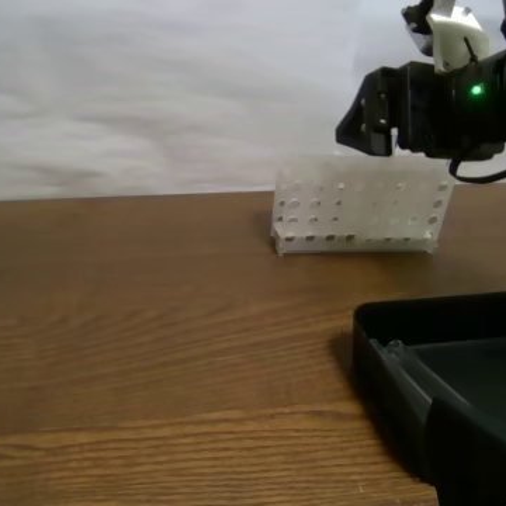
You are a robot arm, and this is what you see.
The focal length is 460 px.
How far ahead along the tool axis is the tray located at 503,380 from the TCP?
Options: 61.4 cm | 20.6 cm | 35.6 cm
20.6 cm
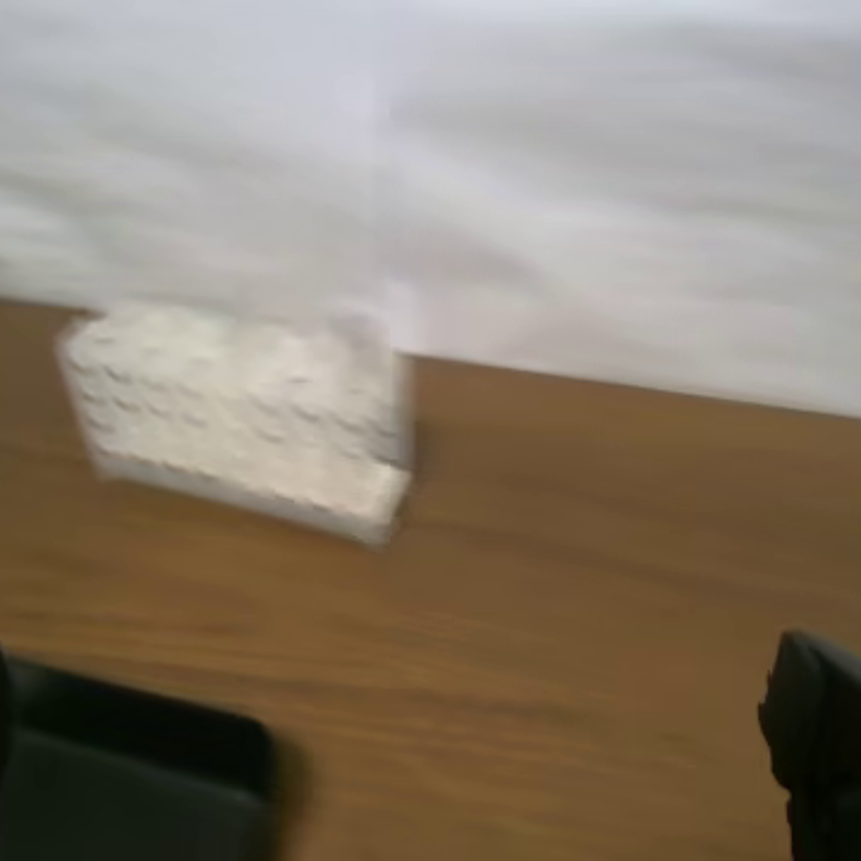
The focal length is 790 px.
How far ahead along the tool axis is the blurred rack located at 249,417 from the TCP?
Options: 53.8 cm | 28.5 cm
28.5 cm
